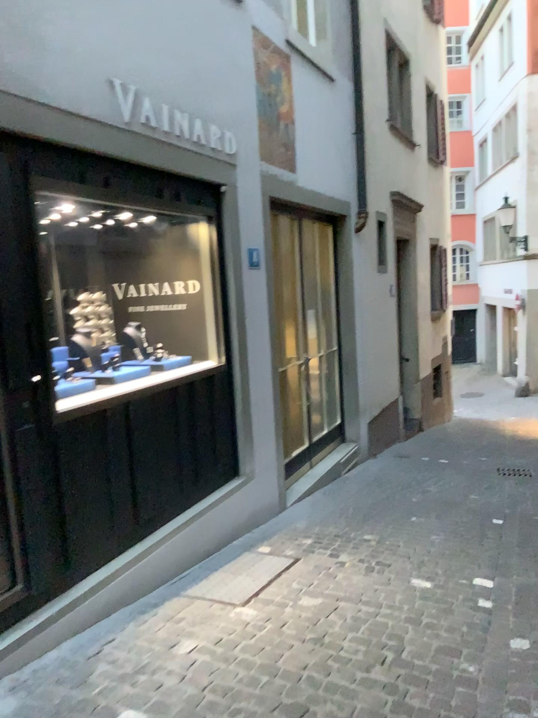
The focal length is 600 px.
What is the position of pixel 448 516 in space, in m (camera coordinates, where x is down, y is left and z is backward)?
(1.33, -1.46, -4.86)

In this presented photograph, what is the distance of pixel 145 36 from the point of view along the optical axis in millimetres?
3324

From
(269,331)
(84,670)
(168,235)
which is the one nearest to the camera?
(84,670)

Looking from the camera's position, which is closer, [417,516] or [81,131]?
[81,131]

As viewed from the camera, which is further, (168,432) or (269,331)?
(269,331)

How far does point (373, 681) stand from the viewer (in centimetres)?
243

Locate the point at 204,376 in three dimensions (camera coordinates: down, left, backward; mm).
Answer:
(166, 425, -4027)

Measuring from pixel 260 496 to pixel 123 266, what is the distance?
80.9 inches

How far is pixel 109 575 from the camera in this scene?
307cm

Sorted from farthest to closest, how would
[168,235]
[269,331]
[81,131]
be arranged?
[269,331] → [168,235] → [81,131]

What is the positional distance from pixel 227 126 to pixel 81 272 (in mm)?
1556

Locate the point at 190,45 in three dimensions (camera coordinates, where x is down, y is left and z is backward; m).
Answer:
(-1.92, 0.48, -3.76)

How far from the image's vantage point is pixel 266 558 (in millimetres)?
3893

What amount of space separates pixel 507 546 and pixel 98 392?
9.80 ft

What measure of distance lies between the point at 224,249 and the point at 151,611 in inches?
94.2

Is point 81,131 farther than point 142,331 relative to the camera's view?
No

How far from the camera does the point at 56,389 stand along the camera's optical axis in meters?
3.12

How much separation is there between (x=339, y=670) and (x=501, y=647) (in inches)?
32.3

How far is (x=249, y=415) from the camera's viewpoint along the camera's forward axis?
450 cm

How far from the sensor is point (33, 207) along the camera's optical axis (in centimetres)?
268

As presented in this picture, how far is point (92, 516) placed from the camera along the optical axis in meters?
3.04

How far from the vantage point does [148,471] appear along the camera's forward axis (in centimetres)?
347

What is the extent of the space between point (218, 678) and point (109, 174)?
246 centimetres
